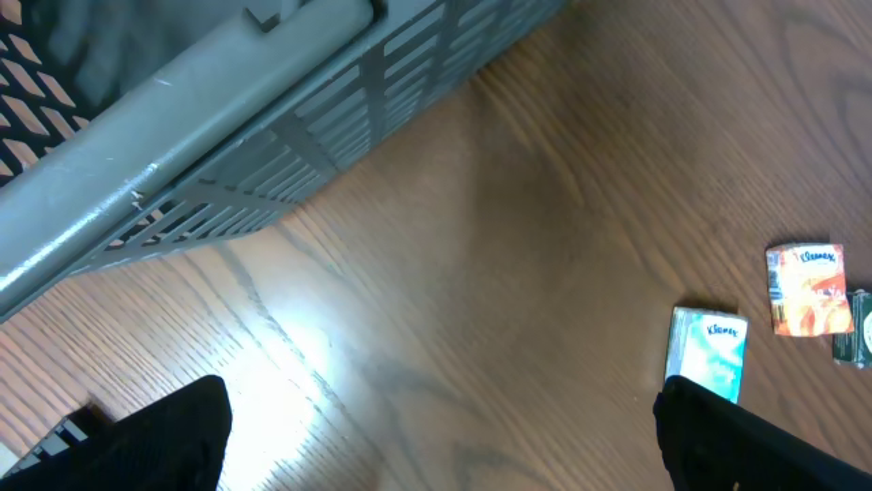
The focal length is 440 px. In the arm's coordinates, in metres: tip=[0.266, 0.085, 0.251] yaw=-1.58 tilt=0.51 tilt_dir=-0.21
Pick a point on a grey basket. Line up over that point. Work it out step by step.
Grey basket: pixel (225, 131)
Going straight down, the gripper lands at: (401, 302)
Offset right in the picture ≈ -0.054 m
Offset up in the picture ≈ 0.065 m
Picture right, in the arm's axes = (cos(yaw), sin(yaw)) = (cos(-1.58), sin(-1.58)) = (-0.009, -1.000)
Picture up, in the arm's axes = (-sin(yaw), cos(yaw)) = (1.000, -0.009)
Move = offset right × picture right + offset up × picture up = -0.054 × (-0.009, -1.000) + 0.065 × (1.000, -0.009) = (0.065, 0.053) m
Target = tip + move = (0.266, 0.085) + (0.065, 0.053) = (0.331, 0.138) m
Length of the move = √(0.065² + 0.053²) = 0.084 m
Lined up before moving (within 0.02 m)? 0.084 ≥ 0.02, so no
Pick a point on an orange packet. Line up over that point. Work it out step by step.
Orange packet: pixel (807, 265)
Going straight down, the gripper lands at: (401, 302)
Offset right in the picture ≈ 0.327 m
Offset up in the picture ≈ 0.032 m
Picture right, in the arm's axes = (cos(yaw), sin(yaw)) = (cos(-1.58), sin(-1.58)) = (-0.009, -1.000)
Picture up, in the arm's axes = (-sin(yaw), cos(yaw)) = (1.000, -0.009)
Move = offset right × picture right + offset up × picture up = 0.327 × (-0.009, -1.000) + 0.032 × (1.000, -0.009) = (0.029, -0.327) m
Target = tip + move = (0.266, 0.085) + (0.029, -0.327) = (0.295, -0.242) m
Length of the move = √(0.029² + (-0.327)²) = 0.328 m
Lined up before moving (within 0.02 m)? 0.328 ≥ 0.02, so no
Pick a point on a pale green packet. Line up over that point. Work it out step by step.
Pale green packet: pixel (706, 333)
Going straight down, the gripper lands at: (401, 302)
Offset right in the picture ≈ 0.237 m
Offset up in the picture ≈ -0.022 m
Picture right, in the arm's axes = (cos(yaw), sin(yaw)) = (cos(-1.58), sin(-1.58)) = (-0.009, -1.000)
Picture up, in the arm's axes = (-sin(yaw), cos(yaw)) = (1.000, -0.009)
Move = offset right × picture right + offset up × picture up = 0.237 × (-0.009, -1.000) + (-0.022) × (1.000, -0.009) = (-0.024, -0.237) m
Target = tip + move = (0.266, 0.085) + (-0.024, -0.237) = (0.242, -0.152) m
Length of the move = √((-0.024)² + (-0.237)²) = 0.238 m
Lined up before moving (within 0.02 m)? 0.238 ≥ 0.02, so no
